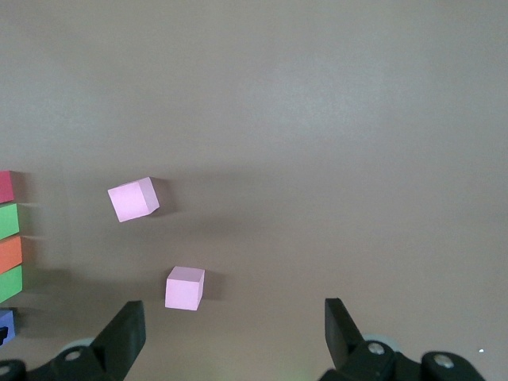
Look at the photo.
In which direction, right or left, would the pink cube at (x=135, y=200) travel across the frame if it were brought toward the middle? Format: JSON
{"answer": "right"}
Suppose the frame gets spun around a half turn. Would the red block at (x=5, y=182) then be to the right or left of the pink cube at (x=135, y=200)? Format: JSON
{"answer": "right"}
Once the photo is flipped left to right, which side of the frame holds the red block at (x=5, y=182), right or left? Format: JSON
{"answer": "right"}
